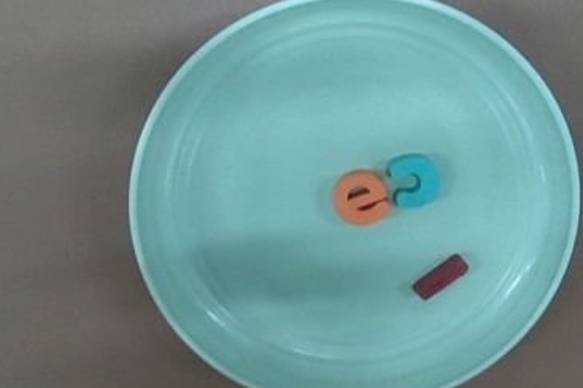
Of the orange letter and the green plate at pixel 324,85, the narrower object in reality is the orange letter.
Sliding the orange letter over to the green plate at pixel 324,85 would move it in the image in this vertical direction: up.
